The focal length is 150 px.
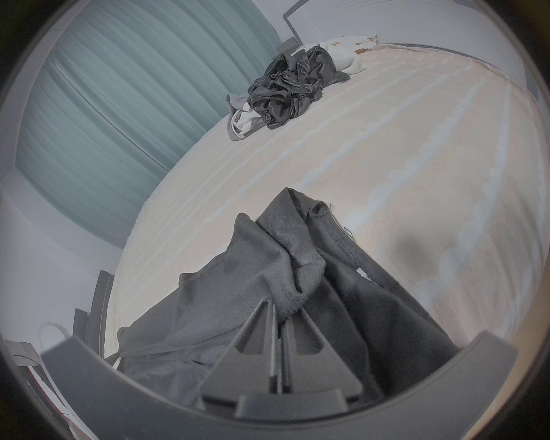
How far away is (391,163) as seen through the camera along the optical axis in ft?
0.387

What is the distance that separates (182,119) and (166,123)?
159mm

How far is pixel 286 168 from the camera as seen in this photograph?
0.647 ft

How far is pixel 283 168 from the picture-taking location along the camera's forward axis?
20.1 centimetres

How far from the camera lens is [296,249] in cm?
10.3

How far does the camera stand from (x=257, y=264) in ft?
0.380

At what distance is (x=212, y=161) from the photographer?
0.407 m

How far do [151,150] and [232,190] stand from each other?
1561 mm

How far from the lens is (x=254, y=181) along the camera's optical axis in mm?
222

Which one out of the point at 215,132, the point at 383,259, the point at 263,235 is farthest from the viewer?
the point at 215,132

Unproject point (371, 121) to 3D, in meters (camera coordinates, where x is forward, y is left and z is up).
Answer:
(0.158, -0.133, 0.137)

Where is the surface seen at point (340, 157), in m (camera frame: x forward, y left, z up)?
(0.156, -0.075, 0.072)

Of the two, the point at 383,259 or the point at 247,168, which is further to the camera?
the point at 247,168

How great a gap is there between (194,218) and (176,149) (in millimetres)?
1428

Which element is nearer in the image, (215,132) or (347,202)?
(347,202)

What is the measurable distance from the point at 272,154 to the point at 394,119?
0.631 feet

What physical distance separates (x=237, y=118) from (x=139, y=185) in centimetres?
166.9

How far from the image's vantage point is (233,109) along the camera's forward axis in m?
0.352

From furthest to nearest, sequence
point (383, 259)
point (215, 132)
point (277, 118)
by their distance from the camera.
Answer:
1. point (215, 132)
2. point (277, 118)
3. point (383, 259)

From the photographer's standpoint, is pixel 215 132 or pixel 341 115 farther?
pixel 215 132

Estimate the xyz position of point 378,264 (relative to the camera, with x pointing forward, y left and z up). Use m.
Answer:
(0.089, -0.072, -0.031)

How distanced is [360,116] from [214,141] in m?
0.601

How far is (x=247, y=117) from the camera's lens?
32.2cm
